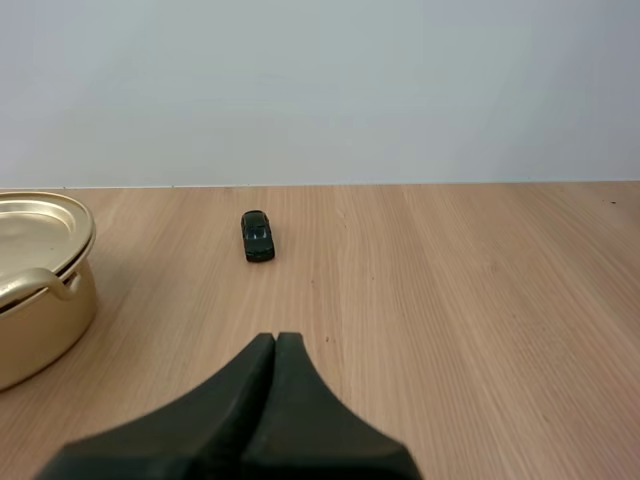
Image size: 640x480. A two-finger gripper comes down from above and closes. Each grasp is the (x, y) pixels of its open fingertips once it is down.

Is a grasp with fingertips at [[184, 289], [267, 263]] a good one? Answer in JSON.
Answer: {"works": false, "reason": "slips"}

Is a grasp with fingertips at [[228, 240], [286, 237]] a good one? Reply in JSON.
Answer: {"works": true}

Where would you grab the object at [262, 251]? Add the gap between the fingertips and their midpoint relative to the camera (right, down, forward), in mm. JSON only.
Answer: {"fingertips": [[233, 244], [282, 236]], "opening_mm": 48, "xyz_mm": [-63, -3, 378]}

